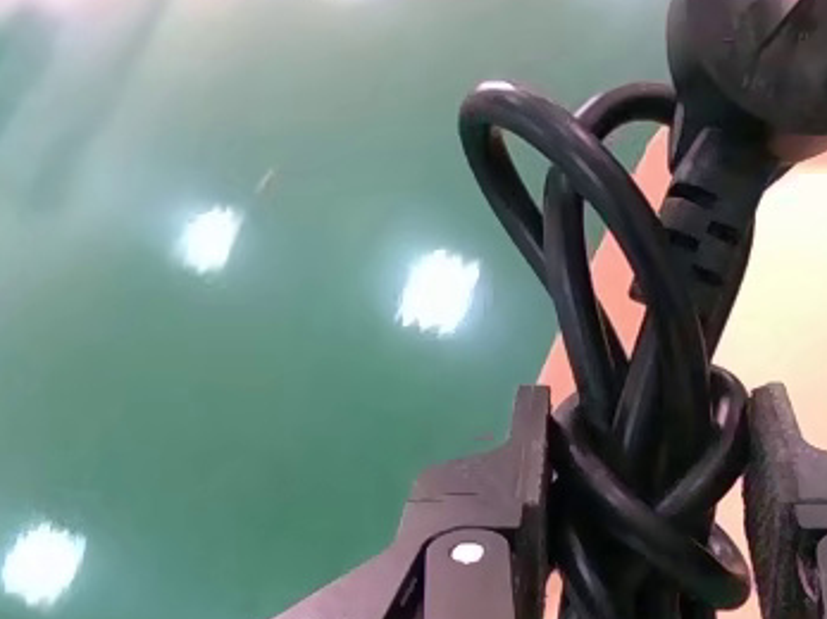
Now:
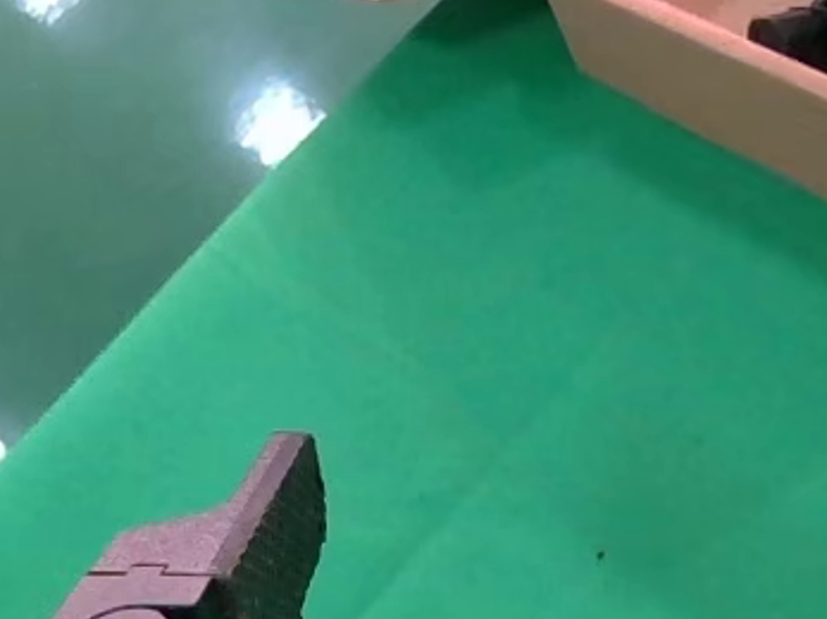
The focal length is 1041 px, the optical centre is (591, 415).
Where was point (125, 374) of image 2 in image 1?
out of view
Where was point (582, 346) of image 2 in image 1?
out of view
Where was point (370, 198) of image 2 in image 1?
out of view
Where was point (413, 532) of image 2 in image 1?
out of view
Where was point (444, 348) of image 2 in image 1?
out of view
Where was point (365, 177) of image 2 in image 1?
out of view
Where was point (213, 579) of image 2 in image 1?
on the gripper
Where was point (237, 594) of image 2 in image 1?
on the gripper
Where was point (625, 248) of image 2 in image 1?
out of view
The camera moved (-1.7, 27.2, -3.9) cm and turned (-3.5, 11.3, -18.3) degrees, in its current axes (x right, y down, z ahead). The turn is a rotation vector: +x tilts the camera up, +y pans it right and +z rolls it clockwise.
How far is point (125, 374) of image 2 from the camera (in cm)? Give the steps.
Match in image 1: out of view, so can't triangulate
Depth ≈ 38.9 cm
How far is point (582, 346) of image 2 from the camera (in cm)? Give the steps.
Match in image 1: out of view, so can't triangulate
Depth ≈ 34.6 cm
